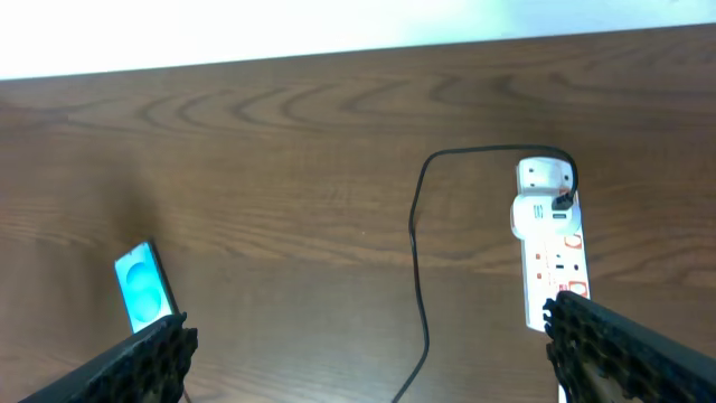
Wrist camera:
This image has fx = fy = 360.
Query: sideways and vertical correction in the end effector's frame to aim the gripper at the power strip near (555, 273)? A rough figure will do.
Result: 22 cm right, 17 cm down.
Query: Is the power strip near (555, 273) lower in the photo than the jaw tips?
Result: No.
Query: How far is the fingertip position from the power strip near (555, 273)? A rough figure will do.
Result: 39 cm.
